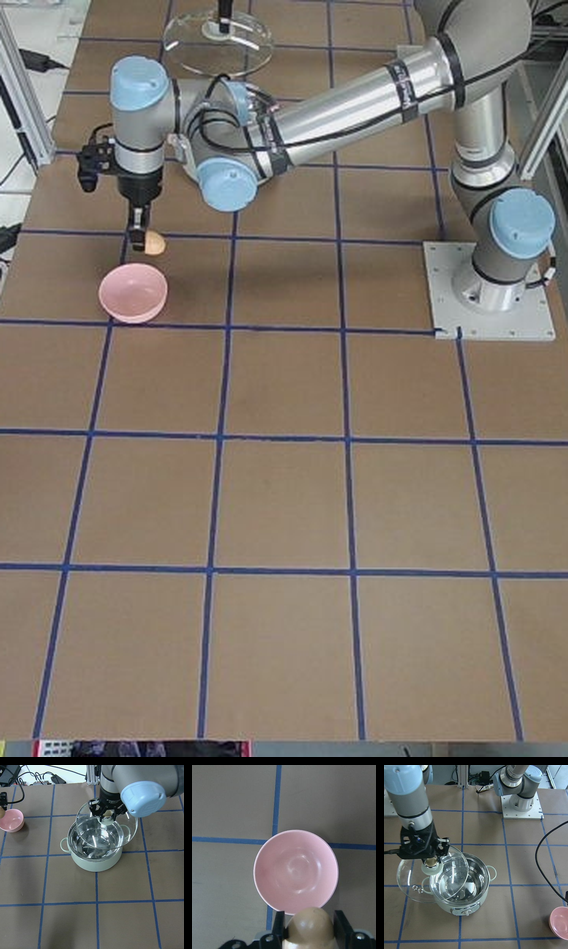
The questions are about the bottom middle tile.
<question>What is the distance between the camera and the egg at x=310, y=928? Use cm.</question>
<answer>14 cm.</answer>
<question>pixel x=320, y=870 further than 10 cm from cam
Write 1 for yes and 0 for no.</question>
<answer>1</answer>
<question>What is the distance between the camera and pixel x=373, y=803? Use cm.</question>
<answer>32 cm.</answer>
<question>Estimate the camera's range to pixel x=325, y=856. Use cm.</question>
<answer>30 cm.</answer>
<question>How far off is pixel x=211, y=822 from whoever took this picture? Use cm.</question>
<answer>36 cm.</answer>
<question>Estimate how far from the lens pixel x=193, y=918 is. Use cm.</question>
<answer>35 cm.</answer>
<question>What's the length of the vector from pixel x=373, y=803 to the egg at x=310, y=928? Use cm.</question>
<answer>28 cm.</answer>
